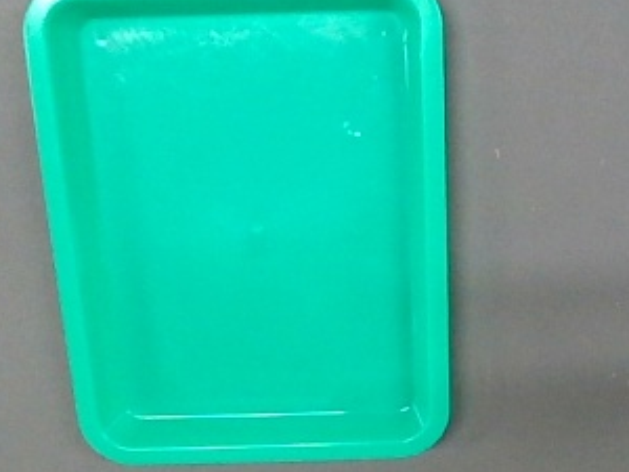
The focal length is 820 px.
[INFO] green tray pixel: x=244, y=217
